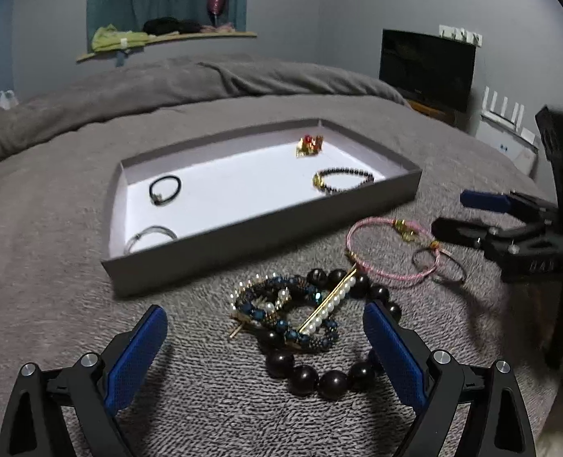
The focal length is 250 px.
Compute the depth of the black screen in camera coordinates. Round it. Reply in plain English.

The camera sees the black screen at a depth of 115 centimetres.

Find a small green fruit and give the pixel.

I can't tell, because I don't see any small green fruit.

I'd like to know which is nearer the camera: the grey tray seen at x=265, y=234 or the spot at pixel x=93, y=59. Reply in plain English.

Depth-wise, of the grey tray seen at x=265, y=234 and the spot at pixel x=93, y=59, the nearer is the grey tray seen at x=265, y=234.

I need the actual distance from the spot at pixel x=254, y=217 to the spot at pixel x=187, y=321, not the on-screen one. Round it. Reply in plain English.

distance from the spot at pixel x=254, y=217 to the spot at pixel x=187, y=321 is roughly 8 centimetres

